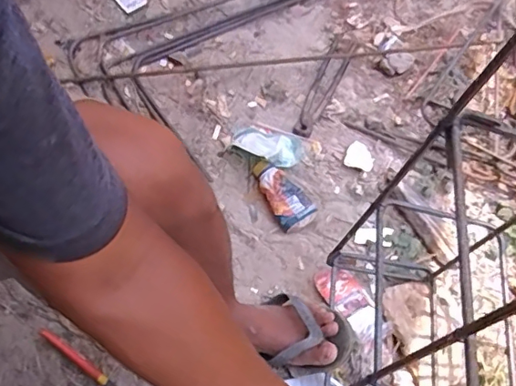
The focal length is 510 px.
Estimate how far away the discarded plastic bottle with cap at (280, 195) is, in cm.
91.2
